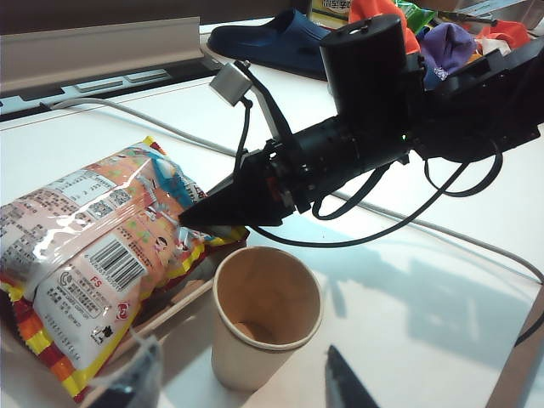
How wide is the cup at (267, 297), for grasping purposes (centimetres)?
It's about 6.5 cm across.

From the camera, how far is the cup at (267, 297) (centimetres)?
About 30.6 cm from the camera.

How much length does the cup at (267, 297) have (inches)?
Roughly 3.9 in.

